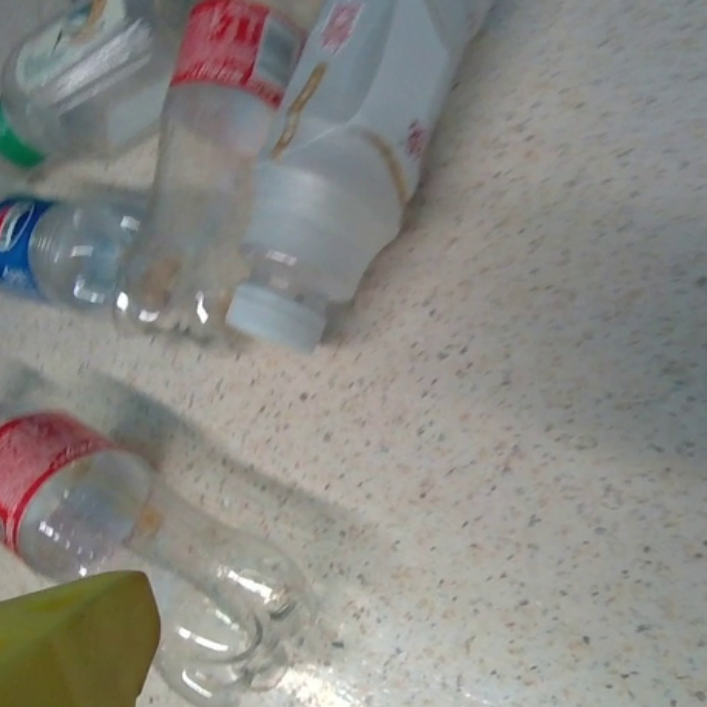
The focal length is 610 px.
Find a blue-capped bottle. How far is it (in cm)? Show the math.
Location: (36, 247)
Opposite edges: (43, 300), (46, 200)
Span in the image = √((46 − 43)² + (300 − 200)²) = 100 px
Real span ≈ 5.0 cm
Distance from the camera = focal length × real span / span in the image = 610 × 5.0 / 100 = 30.5 cm
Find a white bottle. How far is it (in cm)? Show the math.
Location: (375, 70)
Opposite edges: (275, 129), (415, 186)
Span in the image = √((415 − 275)² + (186 − 129)²) = 151 px
Real span ≈ 6.1 cm
Distance from the camera = focal length × real span / span in the image = 610 × 6.1 / 151 = 24.6 cm
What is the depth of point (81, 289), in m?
0.285
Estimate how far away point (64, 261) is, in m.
0.284
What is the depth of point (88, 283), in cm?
28.3
